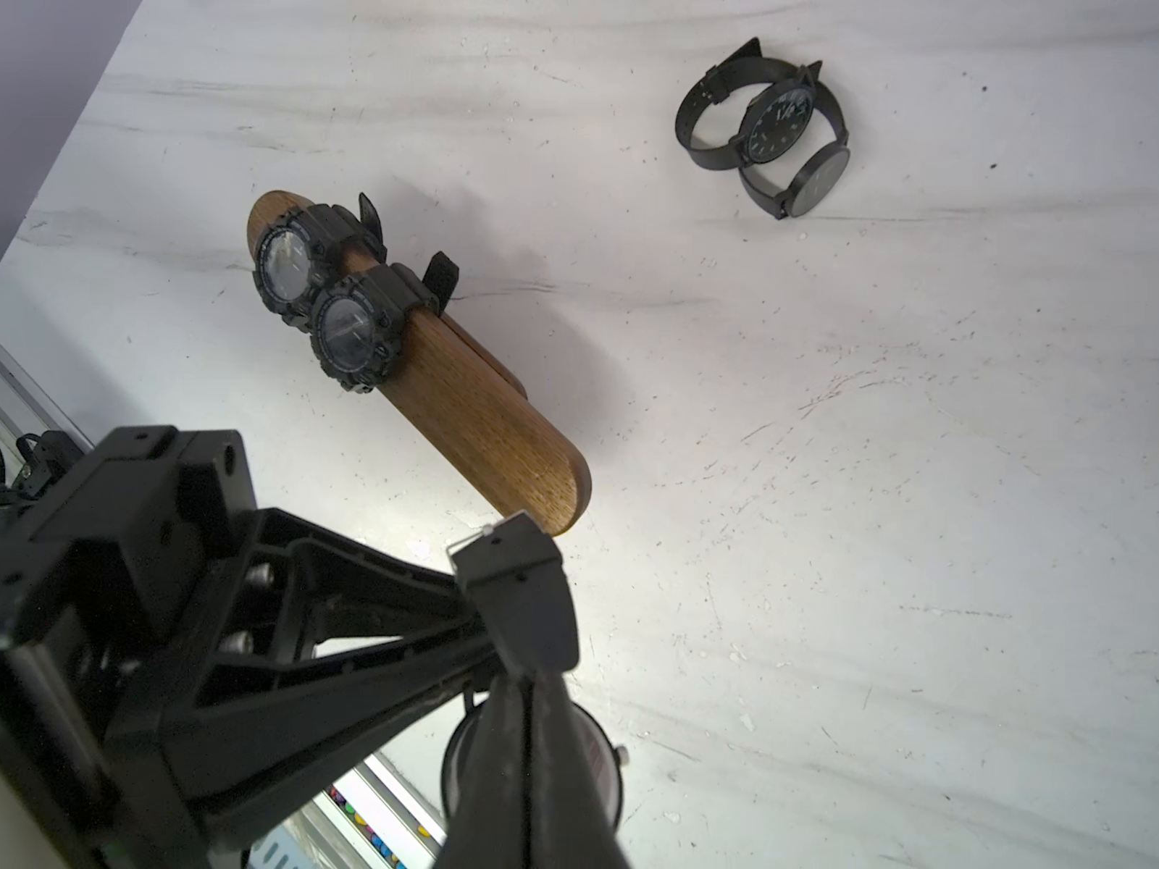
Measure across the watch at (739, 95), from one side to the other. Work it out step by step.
Physical size ≈ 6.6 cm
Edge pixels: (711, 68), (791, 144)
Size in the image = √((791 - 711)² + (144 - 68)²) = 110 px
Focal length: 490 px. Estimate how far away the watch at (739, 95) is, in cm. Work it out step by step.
Distance from the camera = focal length · physical size / size in the image = 490 · 6.6 / 110 = 29.4 cm
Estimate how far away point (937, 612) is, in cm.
27.9
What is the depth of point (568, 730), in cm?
7.7
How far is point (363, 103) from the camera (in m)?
0.375
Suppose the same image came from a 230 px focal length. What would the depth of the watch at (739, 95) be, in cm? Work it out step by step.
Distance from the camera = focal length · physical size / size in the image = 230 · 6.6 / 110 = 13.8 cm
